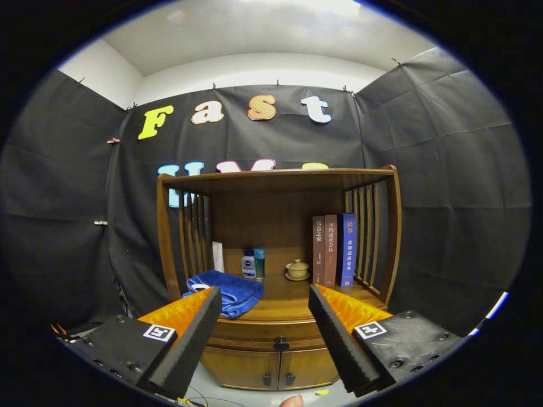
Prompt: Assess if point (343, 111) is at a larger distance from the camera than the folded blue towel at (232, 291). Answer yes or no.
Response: Yes.

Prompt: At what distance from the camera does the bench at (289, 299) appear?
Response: 459mm.

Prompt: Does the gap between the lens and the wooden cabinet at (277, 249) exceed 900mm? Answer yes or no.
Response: No.

